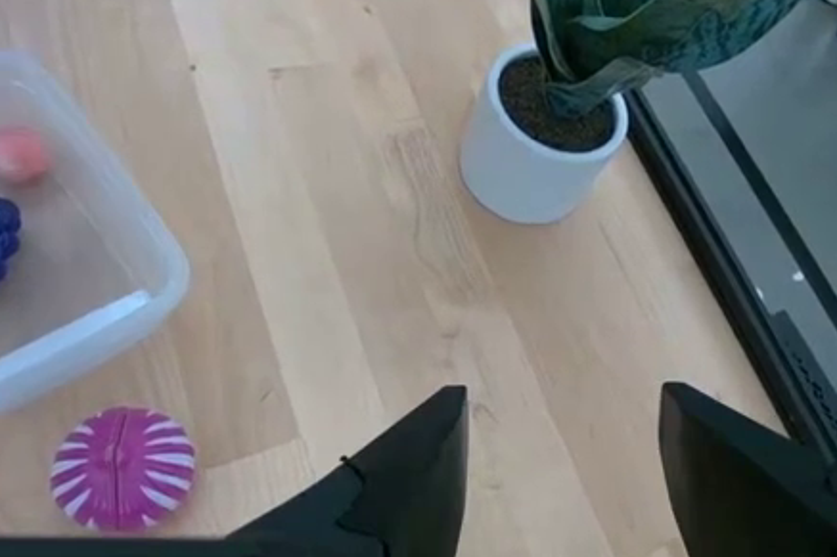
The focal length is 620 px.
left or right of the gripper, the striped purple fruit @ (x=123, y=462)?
Left.

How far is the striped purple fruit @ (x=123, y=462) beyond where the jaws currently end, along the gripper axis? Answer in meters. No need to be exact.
0.12 meters.

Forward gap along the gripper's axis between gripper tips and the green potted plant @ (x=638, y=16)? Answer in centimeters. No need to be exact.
18 centimeters.

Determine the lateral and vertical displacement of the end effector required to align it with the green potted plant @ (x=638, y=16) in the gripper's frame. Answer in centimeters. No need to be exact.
4 centimeters right, 8 centimeters up.

